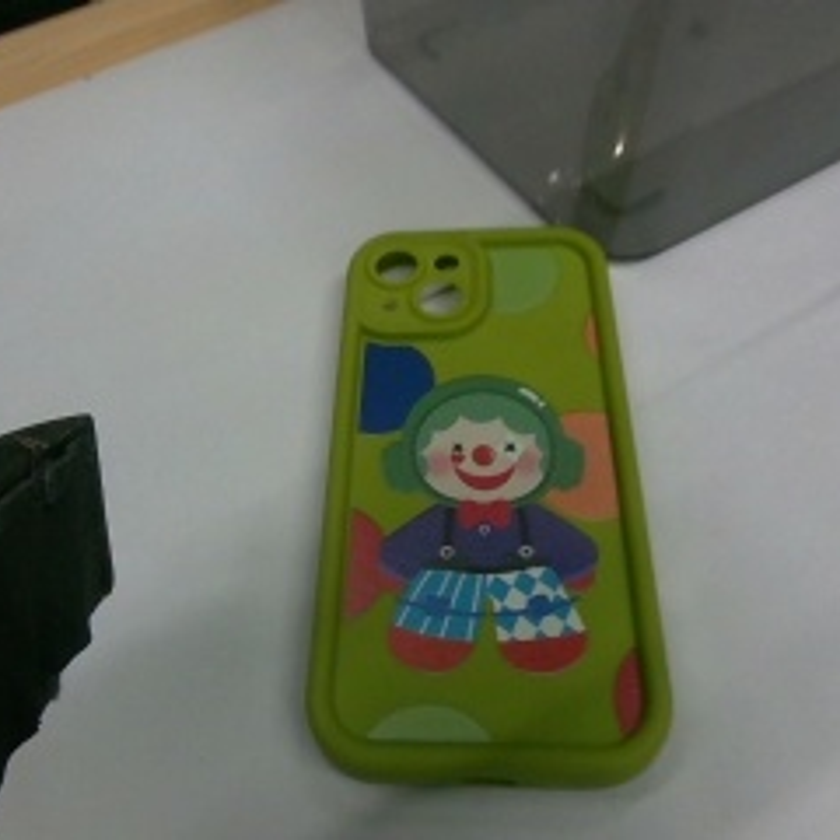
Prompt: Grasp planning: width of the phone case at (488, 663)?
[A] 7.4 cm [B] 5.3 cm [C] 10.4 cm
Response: A

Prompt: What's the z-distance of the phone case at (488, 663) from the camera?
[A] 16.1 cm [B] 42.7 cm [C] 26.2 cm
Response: A

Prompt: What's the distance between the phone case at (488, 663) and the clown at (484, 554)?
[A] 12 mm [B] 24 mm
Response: B

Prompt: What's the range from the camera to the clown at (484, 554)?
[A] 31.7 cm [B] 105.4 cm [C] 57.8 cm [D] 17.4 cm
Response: D

